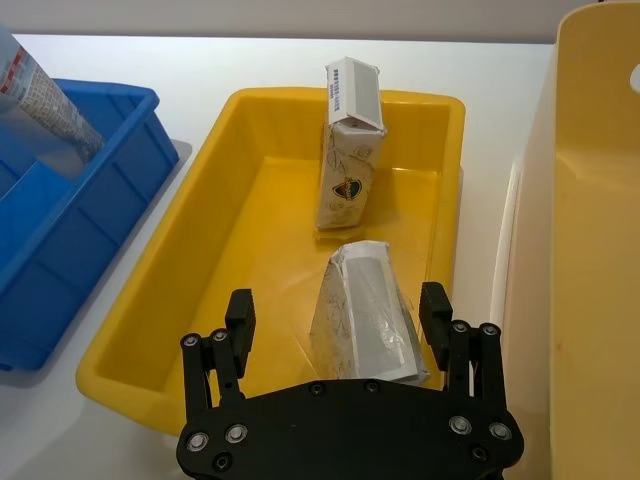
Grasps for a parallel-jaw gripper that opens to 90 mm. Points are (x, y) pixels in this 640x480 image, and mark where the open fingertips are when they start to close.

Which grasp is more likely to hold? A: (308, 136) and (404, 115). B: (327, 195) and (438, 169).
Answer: A

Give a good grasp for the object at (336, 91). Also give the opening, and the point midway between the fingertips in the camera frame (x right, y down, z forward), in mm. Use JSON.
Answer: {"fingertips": [[315, 131], [398, 119]], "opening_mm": 54, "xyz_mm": [23, -74, 255]}

